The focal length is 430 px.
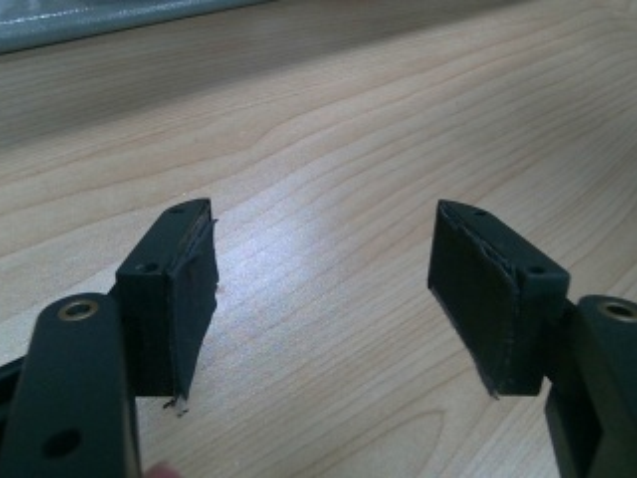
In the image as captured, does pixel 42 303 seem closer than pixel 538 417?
Yes

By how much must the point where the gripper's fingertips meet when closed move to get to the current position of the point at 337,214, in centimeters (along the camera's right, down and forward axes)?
(0.8, -0.5, 6.7)

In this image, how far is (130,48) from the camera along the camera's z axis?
0.180 meters

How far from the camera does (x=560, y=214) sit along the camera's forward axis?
8.53 inches

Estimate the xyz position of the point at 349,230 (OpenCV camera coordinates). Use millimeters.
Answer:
(12, -4, 173)

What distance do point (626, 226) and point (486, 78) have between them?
0.107m

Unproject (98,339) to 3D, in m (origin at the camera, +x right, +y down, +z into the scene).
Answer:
(-0.033, 0.015, 0.064)

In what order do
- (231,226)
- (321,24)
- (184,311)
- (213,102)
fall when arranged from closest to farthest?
(184,311) < (231,226) < (213,102) < (321,24)

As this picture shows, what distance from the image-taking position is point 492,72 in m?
0.256

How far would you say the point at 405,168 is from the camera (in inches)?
7.79

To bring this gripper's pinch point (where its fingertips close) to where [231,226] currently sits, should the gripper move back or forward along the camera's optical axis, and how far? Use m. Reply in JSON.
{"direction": "forward", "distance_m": 0.050}

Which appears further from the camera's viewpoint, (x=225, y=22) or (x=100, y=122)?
(x=225, y=22)

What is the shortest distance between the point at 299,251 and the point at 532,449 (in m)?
0.107

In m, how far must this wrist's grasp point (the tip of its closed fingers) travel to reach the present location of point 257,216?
0.059

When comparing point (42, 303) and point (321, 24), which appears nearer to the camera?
point (42, 303)

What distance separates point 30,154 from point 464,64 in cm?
22.3

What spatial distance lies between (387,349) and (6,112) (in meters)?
0.161

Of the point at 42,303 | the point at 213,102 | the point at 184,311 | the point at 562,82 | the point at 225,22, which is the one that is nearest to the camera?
the point at 184,311

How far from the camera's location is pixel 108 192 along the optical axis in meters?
0.148

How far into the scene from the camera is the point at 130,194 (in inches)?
5.91

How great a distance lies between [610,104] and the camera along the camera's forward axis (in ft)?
0.918

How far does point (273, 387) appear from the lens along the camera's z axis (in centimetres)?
13.6

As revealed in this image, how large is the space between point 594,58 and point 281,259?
0.280 m

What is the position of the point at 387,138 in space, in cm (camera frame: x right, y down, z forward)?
(3.2, -4.7, 20.3)

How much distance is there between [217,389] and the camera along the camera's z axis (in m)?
0.130

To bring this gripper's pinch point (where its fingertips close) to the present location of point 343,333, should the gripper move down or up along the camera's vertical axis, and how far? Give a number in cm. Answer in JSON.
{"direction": "down", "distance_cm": 3.8}

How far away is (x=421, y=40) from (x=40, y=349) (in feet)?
0.815
